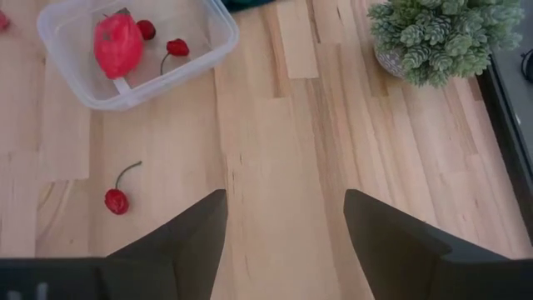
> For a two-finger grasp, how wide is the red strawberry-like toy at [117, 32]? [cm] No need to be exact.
5cm
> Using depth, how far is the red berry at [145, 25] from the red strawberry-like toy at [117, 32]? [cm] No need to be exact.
5cm
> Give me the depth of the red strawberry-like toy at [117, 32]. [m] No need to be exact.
0.27m
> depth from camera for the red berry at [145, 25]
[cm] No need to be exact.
31cm
